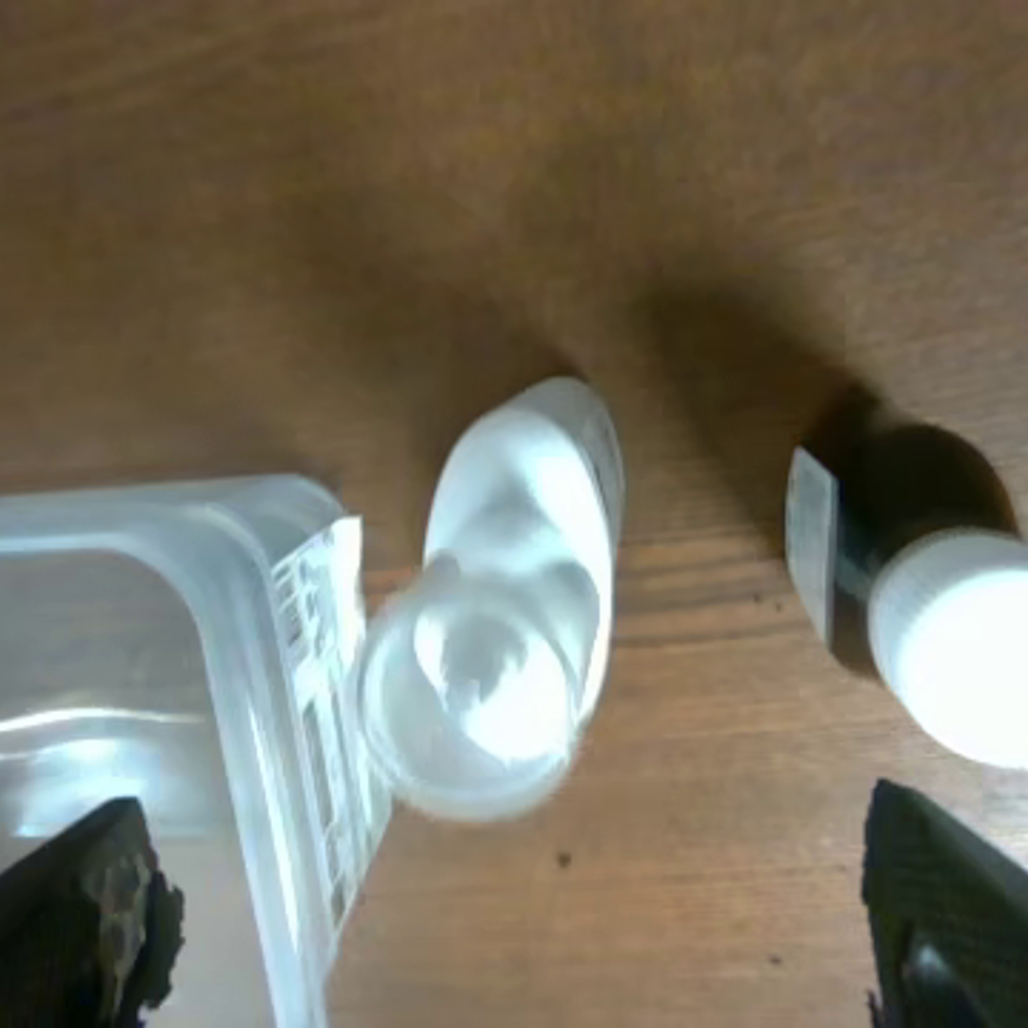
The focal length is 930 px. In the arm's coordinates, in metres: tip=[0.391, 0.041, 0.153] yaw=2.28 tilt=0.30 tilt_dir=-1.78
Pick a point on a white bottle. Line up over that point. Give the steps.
White bottle: at (484, 672)
Where the gripper would land: (502, 758)
Gap right in the picture ≈ -0.003 m
Gap up in the picture ≈ 0.010 m
Picture right, in the arm's axes = (cos(yaw), sin(yaw)) = (cos(2.28), sin(2.28)) = (-0.651, 0.759)
Picture up, in the arm's axes = (-sin(yaw), cos(yaw)) = (-0.759, -0.651)
Move = gap right × picture right + gap up × picture up = -0.003 × (-0.651, 0.759) + 0.010 × (-0.759, -0.651) = (-0.006, -0.009) m
Target = tip + move = (0.391, 0.041) + (-0.006, -0.009) = (0.385, 0.032) m
Distance to move = √((-0.006)² + (-0.009)²) = 0.011 m
Lined up to begin with (within 0.02 m)? 0.011 < 0.02, so yes
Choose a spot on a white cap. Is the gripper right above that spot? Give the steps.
White cap: at (1003, 652)
Where the gripper would land: (502, 758)
Gap right in the picture ≈ 0.066 m
Gap up in the picture ≈ 0.009 m
Picture right, in the arm's axes = (cos(yaw), sin(yaw)) = (cos(2.28), sin(2.28)) = (-0.651, 0.759)
Picture up, in the arm's axes = (-sin(yaw), cos(yaw)) = (-0.759, -0.651)
Move = gap right × picture right + gap up × picture up = 0.066 × (-0.651, 0.759) + 0.009 × (-0.759, -0.651) = (-0.050, 0.044) m
Target = tip + move = (0.391, 0.041) + (-0.050, 0.044) = (0.341, 0.085) m
Distance to move = √((-0.050)² + 0.044²) = 0.067 m
Lined up (within 0.02 m)? 0.067 ≥ 0.02, so no
